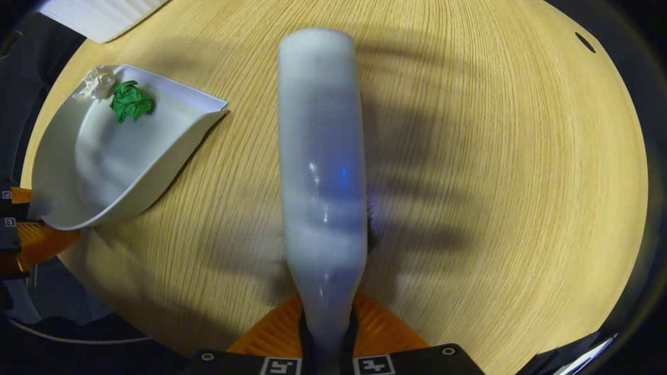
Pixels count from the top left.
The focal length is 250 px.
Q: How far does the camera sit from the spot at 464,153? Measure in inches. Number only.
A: 6
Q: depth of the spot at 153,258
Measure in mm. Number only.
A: 153
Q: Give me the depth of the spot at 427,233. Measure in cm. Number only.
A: 15
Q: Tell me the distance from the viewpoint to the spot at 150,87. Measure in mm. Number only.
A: 171
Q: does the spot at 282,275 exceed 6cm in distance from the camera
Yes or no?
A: Yes
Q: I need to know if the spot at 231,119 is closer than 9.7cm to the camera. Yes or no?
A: No
